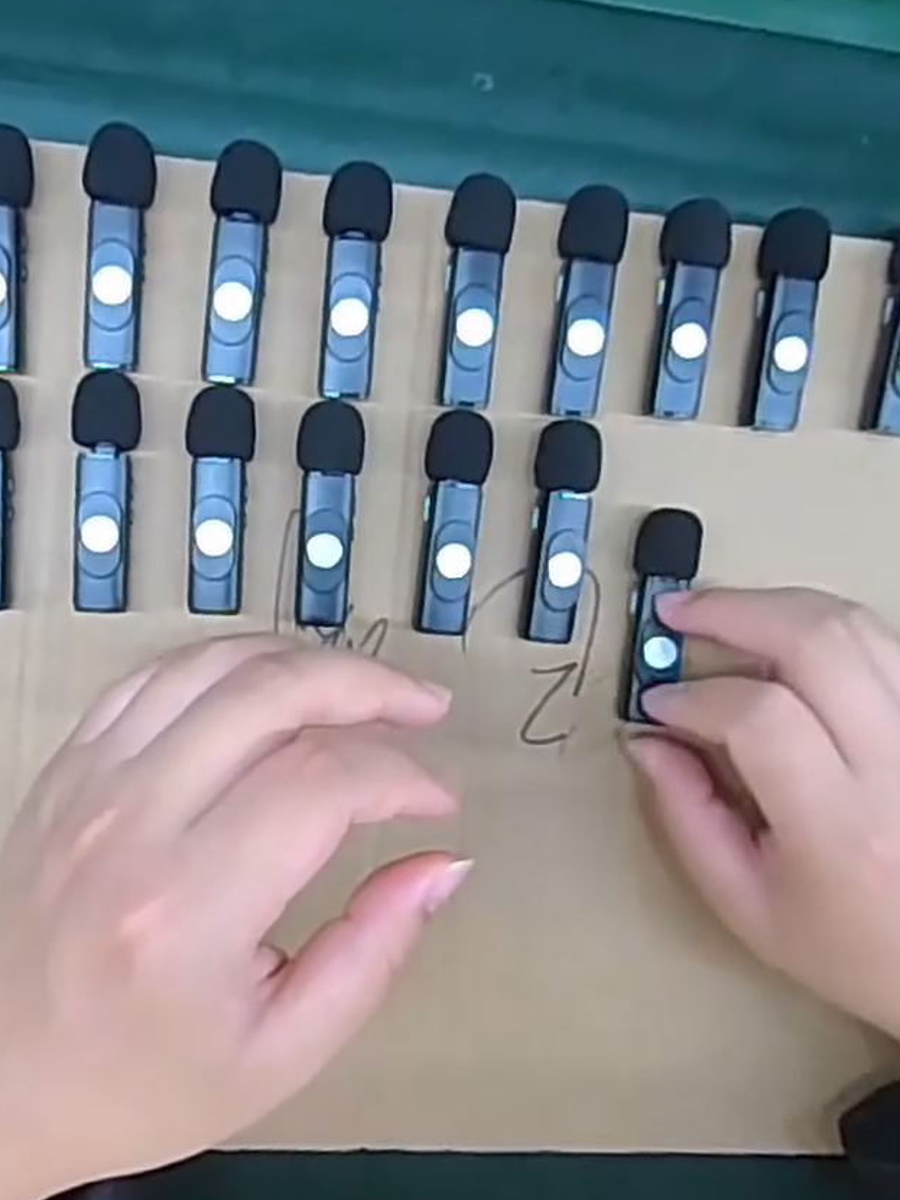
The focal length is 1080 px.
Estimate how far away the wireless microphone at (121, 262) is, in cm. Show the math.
Opposite edges: (118, 123), (118, 370)
Physical size across the line of sight ≈ 7.0 cm
Apparent size = 370 - 123 = 247 px
Distance = focal length * physical size / apparent size = 1080 * 7.0 / 247 = 30.6 cm
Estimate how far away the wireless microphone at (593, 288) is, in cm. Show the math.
Opposite edges: (600, 186), (560, 417)
Physical size across the line of sight ≈ 7.0 cm
Apparent size = sqrt((600 - 560)^2 + (417 - 186)^2) = 234 px
Distance = focal length * physical size / apparent size = 1080 * 7.0 / 234 = 32.3 cm
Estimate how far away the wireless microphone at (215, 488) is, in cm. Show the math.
Opposite edges: (219, 385), (219, 616)
Physical size across the line of sight ≈ 6.7 cm
Apparent size = 616 - 385 = 231 px
Distance = focal length * physical size / apparent size = 1080 * 6.7 / 231 = 31.3 cm
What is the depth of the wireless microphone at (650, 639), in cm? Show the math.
Opposite edges: (671, 509), (645, 722)
Physical size across the line of sight ≈ 6.5 cm
Apparent size = sqrt((671 - 645)^2 + (722 - 509)^2) = 215 px
Distance = focal length * physical size / apparent size = 1080 * 6.5 / 215 = 32.7 cm
